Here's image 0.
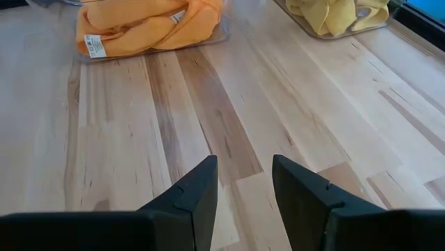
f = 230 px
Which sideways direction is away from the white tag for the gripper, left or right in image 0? right
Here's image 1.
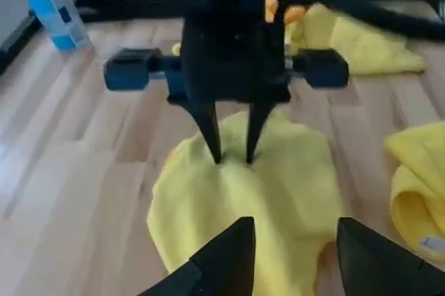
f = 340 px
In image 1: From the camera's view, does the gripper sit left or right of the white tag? left
